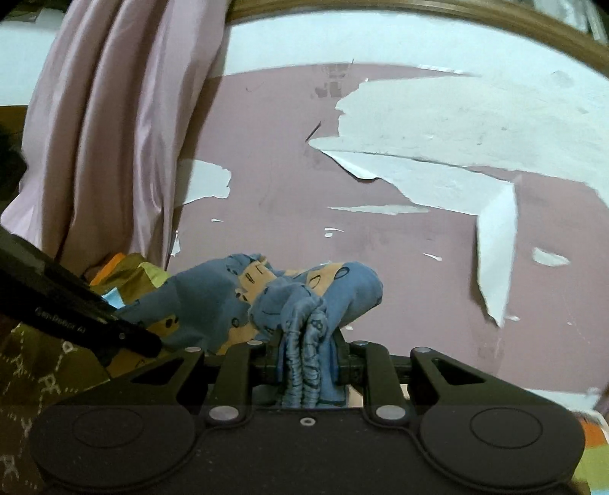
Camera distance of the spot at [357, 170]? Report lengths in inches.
14.9 in from the camera.
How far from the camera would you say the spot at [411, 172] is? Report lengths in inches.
About 13.8 in.
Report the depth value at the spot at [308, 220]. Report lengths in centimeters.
Close to 42.7 cm.
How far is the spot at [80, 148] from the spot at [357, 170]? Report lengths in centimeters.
Straight line: 50.5 cm.
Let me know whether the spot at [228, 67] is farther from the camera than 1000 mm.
No.
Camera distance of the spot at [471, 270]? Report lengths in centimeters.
I'd say 34.4 cm.
